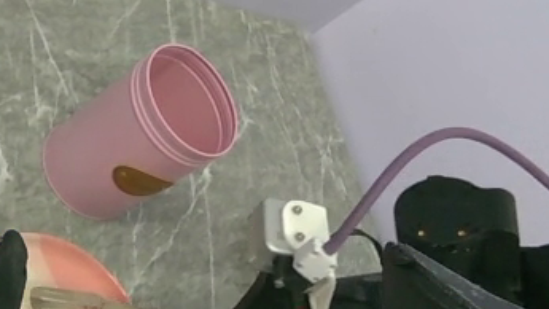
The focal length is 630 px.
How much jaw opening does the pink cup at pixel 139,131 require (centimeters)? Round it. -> 10 cm
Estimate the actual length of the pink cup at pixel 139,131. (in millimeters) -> 186 mm
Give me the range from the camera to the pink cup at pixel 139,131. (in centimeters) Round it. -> 50 cm
